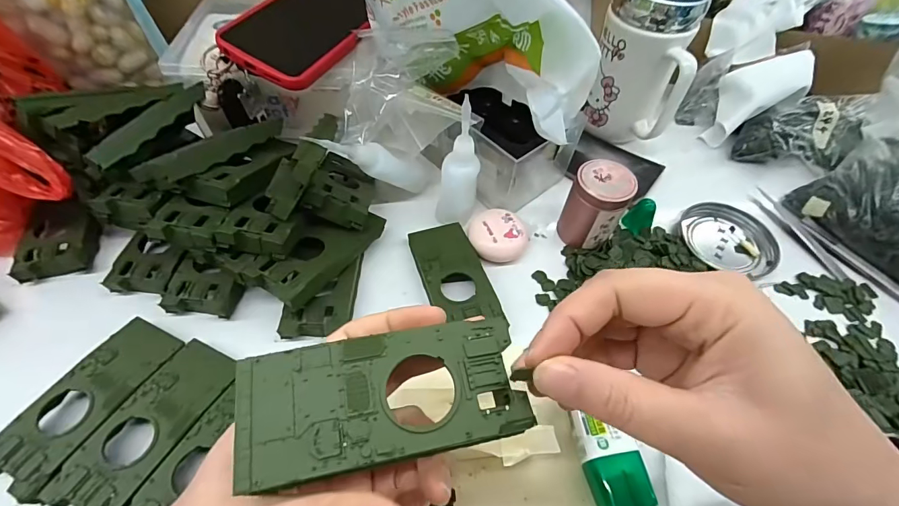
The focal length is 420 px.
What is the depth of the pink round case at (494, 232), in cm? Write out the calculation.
Edge pixels: (467, 235), (528, 235)
Real span ≈ 5.2 cm
Apparent span = 528 - 467 = 61 px
Distance from the camera = focal length * real span / apparent span = 420 * 5.2 / 61 = 35.8 cm
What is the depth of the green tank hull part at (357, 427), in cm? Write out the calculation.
Edge pixels: (233, 466), (528, 397)
Real span ≈ 11.2 cm
Apparent span = sqrt((528 - 233)^2 + (466 - 397)^2) = 303 px
Distance from the camera = focal length * real span / apparent span = 420 * 11.2 / 303 = 15.5 cm
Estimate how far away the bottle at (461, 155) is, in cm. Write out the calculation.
Edge pixels: (468, 95), (452, 223)
Real span ≈ 9.9 cm
Apparent span = sqrt((468 - 452)^2 + (223 - 95)^2) = 129 px
Distance from the camera = focal length * real span / apparent span = 420 * 9.9 / 129 = 32.2 cm
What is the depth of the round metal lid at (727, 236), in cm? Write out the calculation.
Edge pixels: (679, 217), (779, 262)
Real span ≈ 9.8 cm
Apparent span = sqrt((779 - 679)^2 + (262 - 217)^2) = 110 px
Distance from the camera = focal length * real span / apparent span = 420 * 9.8 / 110 = 37.4 cm
